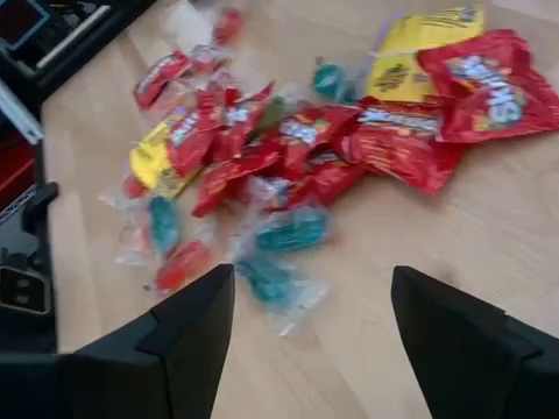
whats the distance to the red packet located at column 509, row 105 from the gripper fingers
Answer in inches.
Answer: About 6.8 in
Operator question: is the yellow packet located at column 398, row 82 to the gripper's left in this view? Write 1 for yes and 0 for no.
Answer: 0
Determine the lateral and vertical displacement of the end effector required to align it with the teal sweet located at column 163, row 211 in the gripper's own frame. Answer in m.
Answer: 0.105 m left, 0.050 m down
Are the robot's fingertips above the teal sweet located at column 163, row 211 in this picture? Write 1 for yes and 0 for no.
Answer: 0
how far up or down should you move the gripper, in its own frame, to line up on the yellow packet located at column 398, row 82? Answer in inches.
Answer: 1.9 in up
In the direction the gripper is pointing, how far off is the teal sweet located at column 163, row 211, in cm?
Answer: About 19.1 cm
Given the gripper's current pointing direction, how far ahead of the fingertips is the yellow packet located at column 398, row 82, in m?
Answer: About 0.192 m
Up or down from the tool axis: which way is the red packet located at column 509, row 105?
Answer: Up
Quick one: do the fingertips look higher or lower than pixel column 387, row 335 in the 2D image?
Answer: Higher
